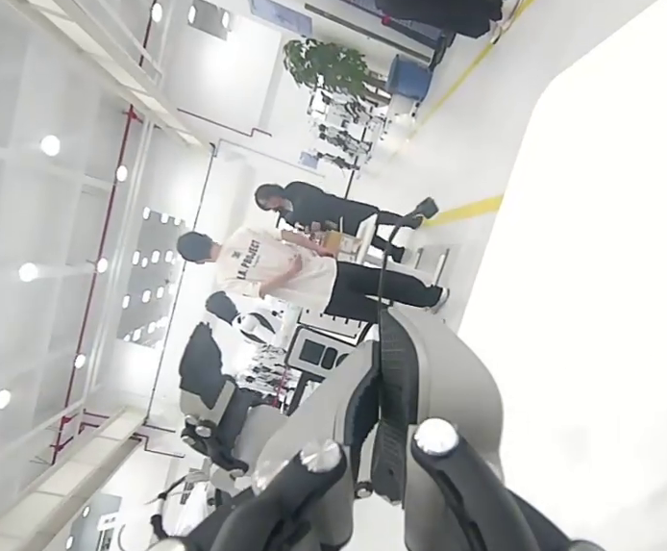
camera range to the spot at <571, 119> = 0.593 m
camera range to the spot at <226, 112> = 7.173 m
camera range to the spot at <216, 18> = 7.033 m
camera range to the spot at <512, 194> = 0.707 m
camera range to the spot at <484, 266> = 0.718 m
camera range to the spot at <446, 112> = 4.218 m
